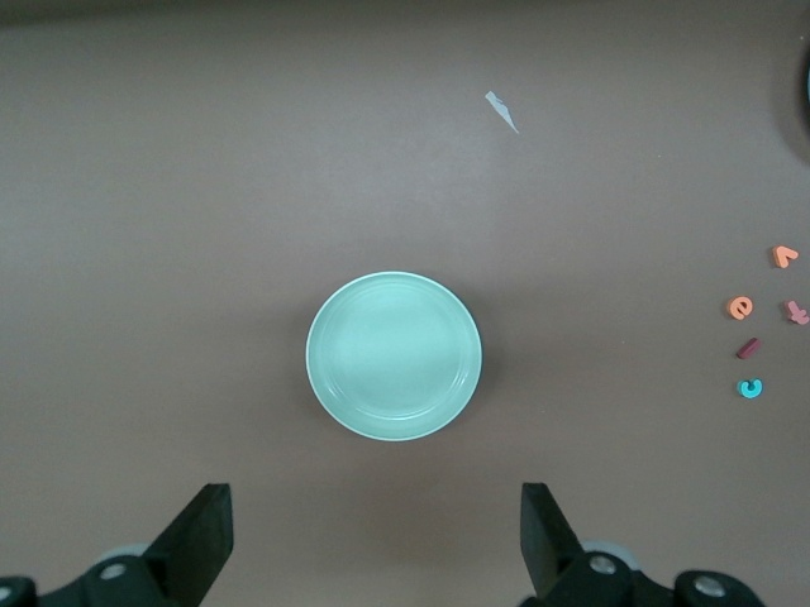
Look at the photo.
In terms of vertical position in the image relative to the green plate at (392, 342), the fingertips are further down.
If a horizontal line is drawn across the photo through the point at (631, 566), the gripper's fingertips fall above it.
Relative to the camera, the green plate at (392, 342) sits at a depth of 57 centimetres.
